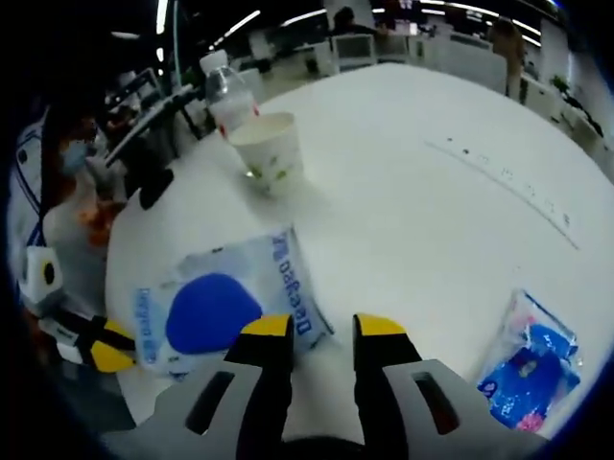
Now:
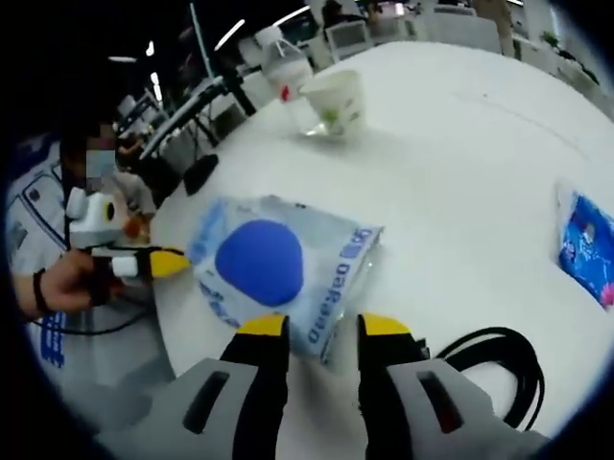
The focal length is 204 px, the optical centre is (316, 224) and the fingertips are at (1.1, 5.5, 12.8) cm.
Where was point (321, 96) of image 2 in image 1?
[247, 149]
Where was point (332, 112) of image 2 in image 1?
[256, 169]
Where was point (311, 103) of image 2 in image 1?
[239, 153]
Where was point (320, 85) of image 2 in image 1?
[247, 137]
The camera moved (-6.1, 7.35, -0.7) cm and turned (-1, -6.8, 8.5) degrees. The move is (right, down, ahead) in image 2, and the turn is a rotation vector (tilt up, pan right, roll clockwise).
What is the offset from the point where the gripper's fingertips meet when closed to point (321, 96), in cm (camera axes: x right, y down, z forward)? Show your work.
Match in image 1: (247, 149)
Lens distortion: too large to triangulate
Depth ≈ 18.4 cm
Right of the camera ≈ 0.6 cm
Down from the camera ≈ -13.6 cm
Offset = (right, down, depth) − fingertips = (0.6, -13.6, 18.4) − (1.1, 5.5, 12.8) = (-0.5, -19.1, 5.6) cm
If I closed now, would that point be between the fingertips? no
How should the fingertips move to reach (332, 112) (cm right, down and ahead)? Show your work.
Match in image 1: (256, 169)
Lens distortion: too large to triangulate
Depth ≈ 20.1 cm
Right of the camera ≈ 1.8 cm
Down from the camera ≈ -12.5 cm
Offset = (right, down, depth) − fingertips = (1.8, -12.5, 20.1) − (1.1, 5.5, 12.8) = (0.7, -18.0, 7.3) cm
If I closed now, would that point be between the fingertips? no
